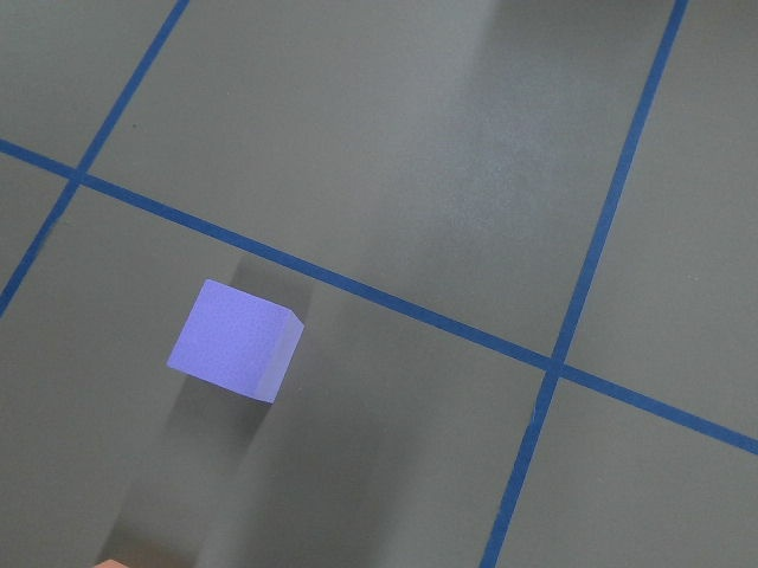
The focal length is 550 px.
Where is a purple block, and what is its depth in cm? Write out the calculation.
Location: (238, 340)
Edges: (186, 321), (289, 361)
Apparent size = √((289 − 186)² + (361 − 321)²) = 110 px
Actual size ≈ 7.7 cm
Depth = focal length × actual size / apparent size = 550 × 7.7 / 110 = 38.5 cm
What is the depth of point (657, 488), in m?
0.384
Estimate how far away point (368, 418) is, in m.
0.397
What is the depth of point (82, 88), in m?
0.465
